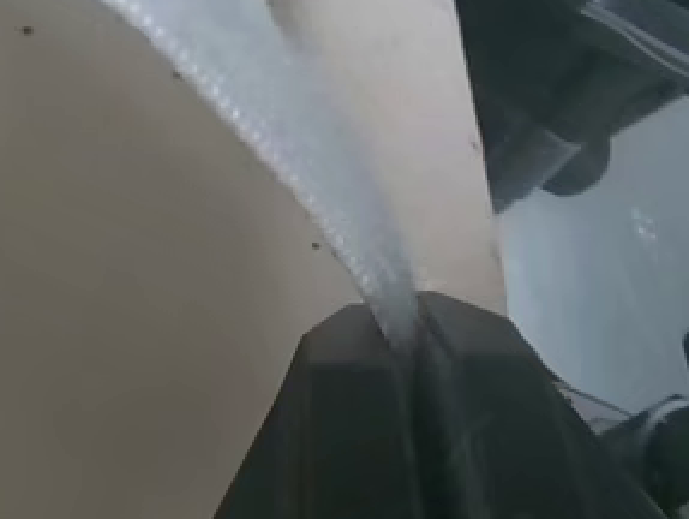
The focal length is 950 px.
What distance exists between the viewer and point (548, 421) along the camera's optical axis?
0.228ft

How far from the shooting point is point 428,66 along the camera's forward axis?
0.763 ft

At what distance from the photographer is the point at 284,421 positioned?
71 mm

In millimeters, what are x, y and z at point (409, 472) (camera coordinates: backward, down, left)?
(-66, 15, -5)

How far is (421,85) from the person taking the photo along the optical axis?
226mm

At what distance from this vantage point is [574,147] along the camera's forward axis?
89.2 centimetres

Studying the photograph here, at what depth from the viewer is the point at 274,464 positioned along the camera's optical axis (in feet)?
0.223

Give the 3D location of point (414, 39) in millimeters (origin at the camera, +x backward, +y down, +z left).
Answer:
(-234, -54, -17)

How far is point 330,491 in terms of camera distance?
64 mm

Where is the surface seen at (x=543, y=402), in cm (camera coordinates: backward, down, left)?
(-7.1, 1.1, -1.5)

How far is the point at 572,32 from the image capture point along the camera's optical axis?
76.6cm

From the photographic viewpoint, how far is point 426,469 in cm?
7.0
